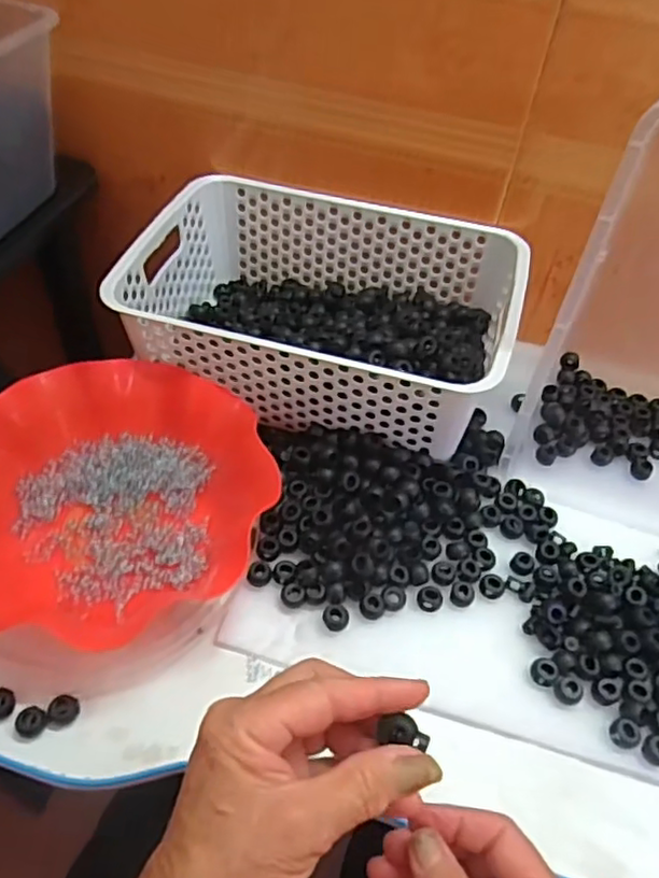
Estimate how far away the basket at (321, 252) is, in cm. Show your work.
Endpoints: (108, 273), (512, 355)
Actual span: about 35.3 cm
Span in the image = sqrt((512 - 108)^2 + (355 - 273)^2) = 412 px
Focal length: about 680 px
Depth = focal length * actual span / span in the image = 680 * 35.3 / 412 = 58.3 cm
